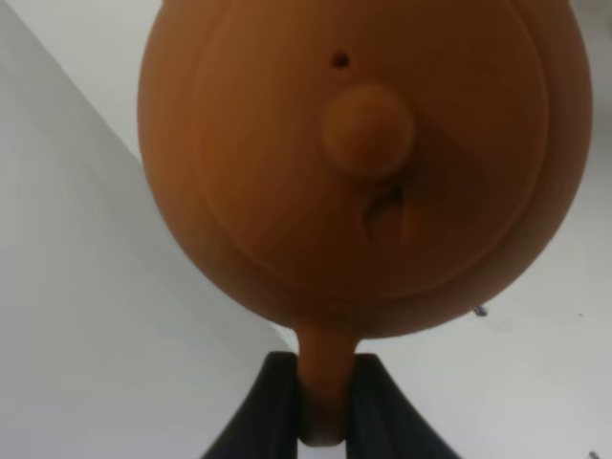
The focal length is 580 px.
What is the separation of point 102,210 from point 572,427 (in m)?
0.355

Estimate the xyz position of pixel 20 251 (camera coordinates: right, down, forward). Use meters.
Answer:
(-0.206, 0.018, 0.426)

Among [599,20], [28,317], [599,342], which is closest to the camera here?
[599,20]

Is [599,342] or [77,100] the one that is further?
[77,100]

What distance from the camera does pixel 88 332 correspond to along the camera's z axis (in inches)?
17.41

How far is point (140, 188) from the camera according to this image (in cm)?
47.5

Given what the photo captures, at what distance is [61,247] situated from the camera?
440 mm

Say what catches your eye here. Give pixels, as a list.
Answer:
- brown teapot (354, 163)

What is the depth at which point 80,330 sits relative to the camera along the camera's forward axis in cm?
44.0

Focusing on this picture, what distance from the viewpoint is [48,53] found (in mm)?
451

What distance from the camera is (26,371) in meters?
0.423

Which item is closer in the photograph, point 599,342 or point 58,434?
point 599,342

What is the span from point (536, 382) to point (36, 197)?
0.360 m

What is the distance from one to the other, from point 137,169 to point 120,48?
130mm

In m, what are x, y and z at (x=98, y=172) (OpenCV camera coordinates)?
(-0.164, -0.042, 0.463)

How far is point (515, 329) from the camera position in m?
0.263

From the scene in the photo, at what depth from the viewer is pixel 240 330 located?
49.4 cm
